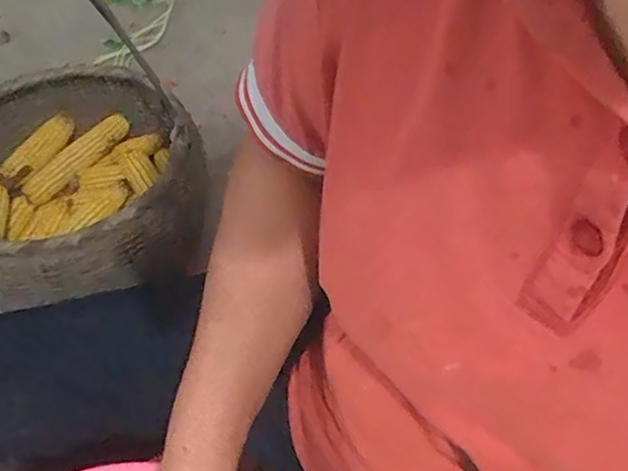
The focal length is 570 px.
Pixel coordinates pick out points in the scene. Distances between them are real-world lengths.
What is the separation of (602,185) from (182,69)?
1366 millimetres

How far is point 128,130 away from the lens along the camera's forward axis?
102.5 centimetres

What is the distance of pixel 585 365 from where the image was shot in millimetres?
200

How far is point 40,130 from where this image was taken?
3.204 ft

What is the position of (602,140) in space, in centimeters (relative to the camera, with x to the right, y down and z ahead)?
(8.4, -2.8, 16.4)

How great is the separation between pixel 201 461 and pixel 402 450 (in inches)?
4.54

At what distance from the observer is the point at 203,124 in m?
1.296

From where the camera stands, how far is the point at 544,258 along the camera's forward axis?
0.654 feet

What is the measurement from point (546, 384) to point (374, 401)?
14.2cm

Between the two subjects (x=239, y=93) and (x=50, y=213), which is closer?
(x=239, y=93)

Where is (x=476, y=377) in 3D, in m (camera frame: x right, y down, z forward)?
(0.069, 0.060, 0.240)

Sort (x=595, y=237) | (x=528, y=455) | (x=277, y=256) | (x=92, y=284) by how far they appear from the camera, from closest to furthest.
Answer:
(x=595, y=237), (x=528, y=455), (x=277, y=256), (x=92, y=284)

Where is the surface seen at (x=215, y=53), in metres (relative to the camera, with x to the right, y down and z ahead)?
(-0.253, -0.468, 1.452)

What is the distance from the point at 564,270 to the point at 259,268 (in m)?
0.209

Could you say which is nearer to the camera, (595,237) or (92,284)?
(595,237)

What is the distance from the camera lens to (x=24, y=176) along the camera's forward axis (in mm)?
977

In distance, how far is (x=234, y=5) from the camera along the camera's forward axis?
156.1 centimetres

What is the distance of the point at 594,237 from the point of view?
0.177 m

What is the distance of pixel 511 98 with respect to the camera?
7.29 inches

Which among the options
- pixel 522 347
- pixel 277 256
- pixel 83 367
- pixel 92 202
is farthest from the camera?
pixel 92 202

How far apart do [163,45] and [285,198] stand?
1225mm

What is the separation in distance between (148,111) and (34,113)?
0.188 metres

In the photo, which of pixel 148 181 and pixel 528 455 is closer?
pixel 528 455
